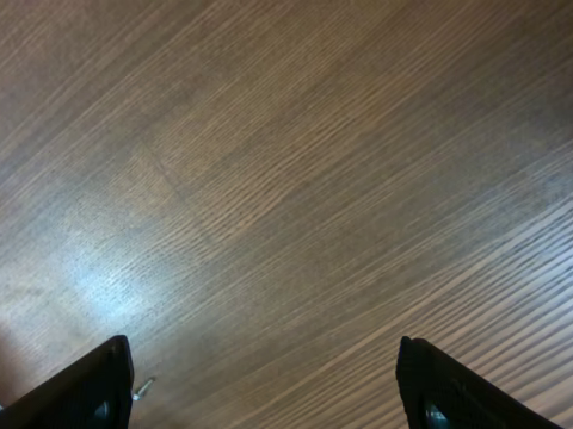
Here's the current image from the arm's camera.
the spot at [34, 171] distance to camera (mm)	300
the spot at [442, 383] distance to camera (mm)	75
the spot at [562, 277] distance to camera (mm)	274
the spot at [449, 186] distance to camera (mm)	273
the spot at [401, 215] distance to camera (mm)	279
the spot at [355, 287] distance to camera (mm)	289
